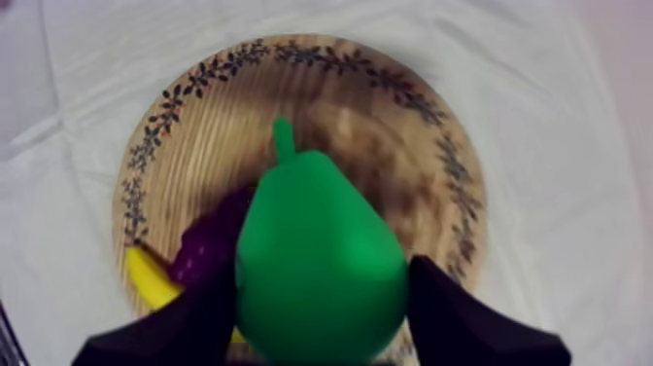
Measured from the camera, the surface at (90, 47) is 26.8 centimeters away.
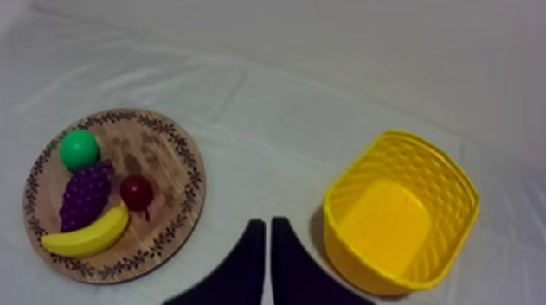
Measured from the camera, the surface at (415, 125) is 61.6 centimeters away.
